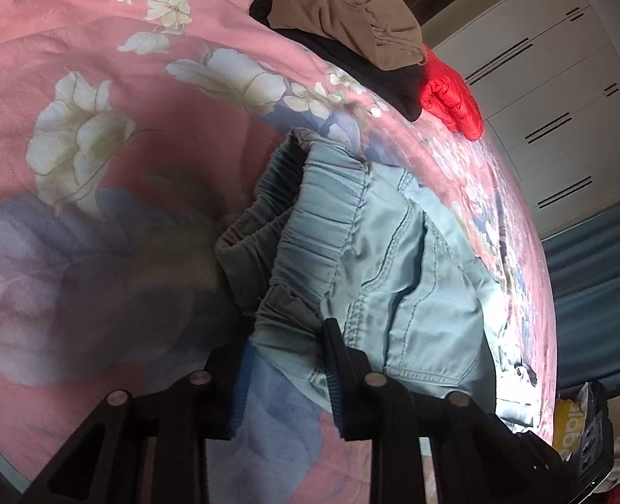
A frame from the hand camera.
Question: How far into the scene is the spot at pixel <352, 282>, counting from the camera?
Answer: Depth: 13.1cm.

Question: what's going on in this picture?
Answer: a black gripper is reaching toward a crumpled light blue garment with an elastic waistband on a pink floral bedspread, with more clothes and some drawers in the background.

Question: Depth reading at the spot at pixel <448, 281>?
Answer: I'd estimate 16.1cm.

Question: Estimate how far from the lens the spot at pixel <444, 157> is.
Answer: Approximately 38.1cm.

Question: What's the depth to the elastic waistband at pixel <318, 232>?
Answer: It's roughly 11.6cm from the lens.

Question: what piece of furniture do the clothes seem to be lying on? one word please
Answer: bed

